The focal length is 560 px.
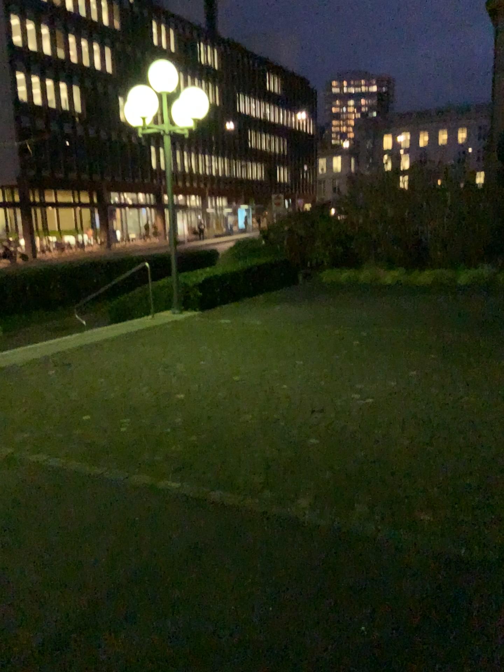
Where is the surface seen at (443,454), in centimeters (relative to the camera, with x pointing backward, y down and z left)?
(-358, 80, -123)

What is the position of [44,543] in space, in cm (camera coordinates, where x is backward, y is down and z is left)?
(-280, 107, 103)

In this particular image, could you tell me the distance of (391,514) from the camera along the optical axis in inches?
115

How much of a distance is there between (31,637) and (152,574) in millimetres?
547

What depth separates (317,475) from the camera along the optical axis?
11.1ft

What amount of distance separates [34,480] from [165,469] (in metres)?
0.81

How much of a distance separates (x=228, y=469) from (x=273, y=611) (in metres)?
1.30

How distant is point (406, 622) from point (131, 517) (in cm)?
151

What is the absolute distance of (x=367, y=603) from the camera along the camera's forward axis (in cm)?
227

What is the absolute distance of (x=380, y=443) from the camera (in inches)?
149

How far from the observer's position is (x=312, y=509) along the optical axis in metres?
3.02

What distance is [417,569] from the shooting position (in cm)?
247

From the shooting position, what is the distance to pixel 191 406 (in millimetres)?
4672

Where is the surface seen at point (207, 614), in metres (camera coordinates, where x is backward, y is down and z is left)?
(-2.26, 1.16, 0.18)

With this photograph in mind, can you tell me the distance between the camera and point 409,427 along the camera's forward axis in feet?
13.2

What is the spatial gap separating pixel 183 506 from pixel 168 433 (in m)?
1.09

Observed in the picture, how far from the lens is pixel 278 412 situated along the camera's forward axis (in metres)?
4.48
